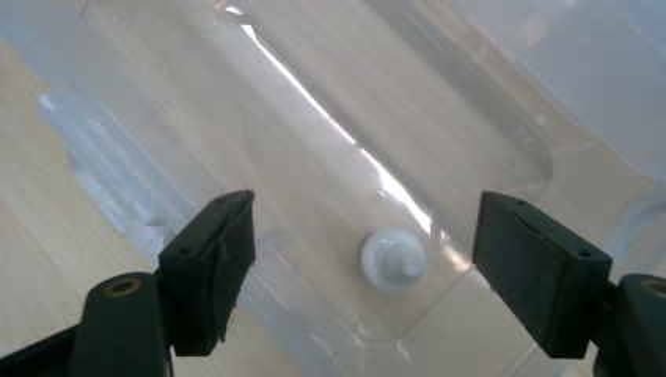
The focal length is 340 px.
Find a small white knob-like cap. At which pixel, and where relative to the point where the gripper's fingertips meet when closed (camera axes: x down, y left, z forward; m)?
(393, 259), offset (0.037, -0.030, 0.104)

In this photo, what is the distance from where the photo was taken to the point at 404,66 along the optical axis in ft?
0.741

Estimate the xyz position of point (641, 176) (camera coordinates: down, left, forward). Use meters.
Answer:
(-0.008, -0.205, 0.224)

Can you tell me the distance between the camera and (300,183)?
0.220 m

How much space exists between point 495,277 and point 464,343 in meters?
0.145

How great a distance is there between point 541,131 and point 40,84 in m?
0.334

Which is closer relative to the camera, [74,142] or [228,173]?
[74,142]

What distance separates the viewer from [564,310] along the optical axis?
0.070 metres

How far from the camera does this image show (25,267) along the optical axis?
0.213 metres

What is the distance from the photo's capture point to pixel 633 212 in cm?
22.2

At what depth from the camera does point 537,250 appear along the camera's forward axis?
0.077 meters

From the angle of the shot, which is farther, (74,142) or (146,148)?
(146,148)

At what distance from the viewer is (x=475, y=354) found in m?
0.214

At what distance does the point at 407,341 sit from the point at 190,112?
20.2 cm

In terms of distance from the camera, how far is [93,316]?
0.058 metres

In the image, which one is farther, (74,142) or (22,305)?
(22,305)

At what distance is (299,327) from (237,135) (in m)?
0.128

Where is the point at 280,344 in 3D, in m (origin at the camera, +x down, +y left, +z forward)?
(0.097, 0.032, 0.212)
